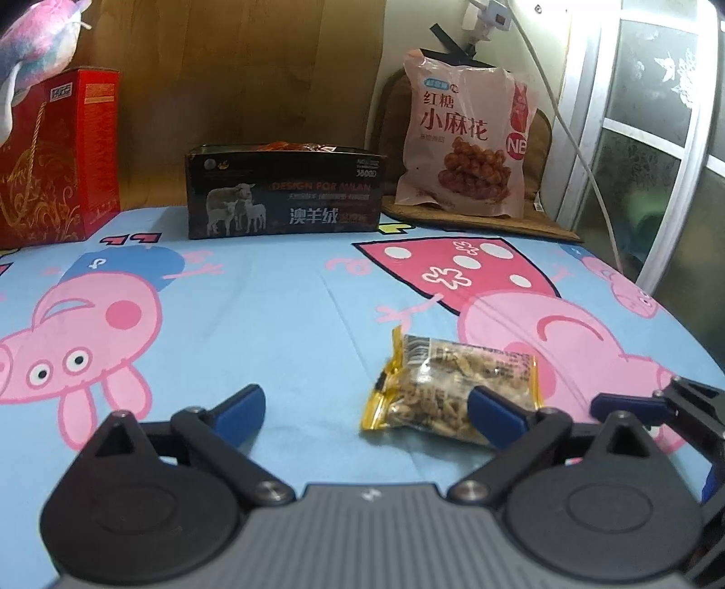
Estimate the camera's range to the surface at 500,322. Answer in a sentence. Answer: The distance from the camera to the surface at 500,322 is 241 mm.
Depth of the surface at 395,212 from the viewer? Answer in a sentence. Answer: Measured from the camera, the surface at 395,212 is 422 mm away.
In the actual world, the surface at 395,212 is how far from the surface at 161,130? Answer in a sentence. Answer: The surface at 395,212 and the surface at 161,130 are 345 mm apart.
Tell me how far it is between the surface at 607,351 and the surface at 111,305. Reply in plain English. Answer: Straight-line distance, the surface at 607,351 to the surface at 111,305: 389 mm.
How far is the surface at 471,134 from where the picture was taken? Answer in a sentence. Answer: The surface at 471,134 lies at roughly 409 mm from the camera.
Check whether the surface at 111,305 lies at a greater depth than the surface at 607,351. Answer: no
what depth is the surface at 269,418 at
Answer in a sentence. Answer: In camera coordinates, the surface at 269,418 has a depth of 146 mm.
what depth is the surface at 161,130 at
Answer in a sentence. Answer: From the viewpoint of this photo, the surface at 161,130 is 342 mm away.
